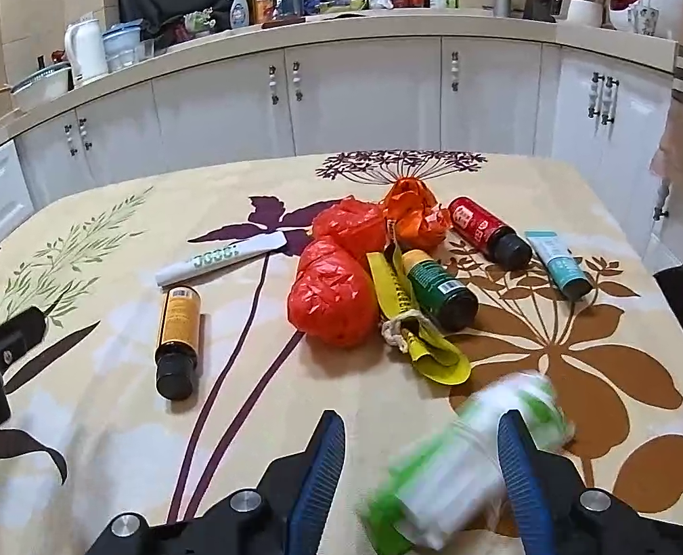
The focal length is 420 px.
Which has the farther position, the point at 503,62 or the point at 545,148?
the point at 545,148

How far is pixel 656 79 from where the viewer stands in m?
0.56

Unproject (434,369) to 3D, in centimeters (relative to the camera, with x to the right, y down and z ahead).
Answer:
(4.0, 4.0, 17.4)

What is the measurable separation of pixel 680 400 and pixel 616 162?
2.736ft

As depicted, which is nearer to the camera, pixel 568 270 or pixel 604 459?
pixel 604 459

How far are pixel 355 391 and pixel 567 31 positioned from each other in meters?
1.15

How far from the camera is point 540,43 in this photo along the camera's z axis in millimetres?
965

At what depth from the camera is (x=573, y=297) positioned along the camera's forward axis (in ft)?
0.65

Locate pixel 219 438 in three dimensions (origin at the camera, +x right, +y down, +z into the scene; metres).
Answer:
(-0.057, 0.069, 0.172)

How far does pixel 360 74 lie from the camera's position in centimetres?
109.3

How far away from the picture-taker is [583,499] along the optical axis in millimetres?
61

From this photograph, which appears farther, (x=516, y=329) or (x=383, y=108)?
(x=383, y=108)

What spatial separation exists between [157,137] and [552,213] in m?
1.28

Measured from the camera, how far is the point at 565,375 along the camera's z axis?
0.17m

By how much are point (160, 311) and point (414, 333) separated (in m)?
0.17

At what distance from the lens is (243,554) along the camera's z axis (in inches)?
2.43

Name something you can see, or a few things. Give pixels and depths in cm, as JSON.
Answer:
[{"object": "yellow wrapper", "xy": [415, 322], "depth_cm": 19.0}, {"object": "blurred green-and-white packet", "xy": [469, 464], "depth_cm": 11.3}, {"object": "red bottle", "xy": [489, 234], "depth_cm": 24.5}, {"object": "white tube", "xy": [218, 264], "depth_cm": 28.0}, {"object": "amber bottle", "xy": [178, 335], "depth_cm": 20.3}, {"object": "green bottle", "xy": [442, 288], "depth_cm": 20.0}]

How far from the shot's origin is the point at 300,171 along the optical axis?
43.0 cm
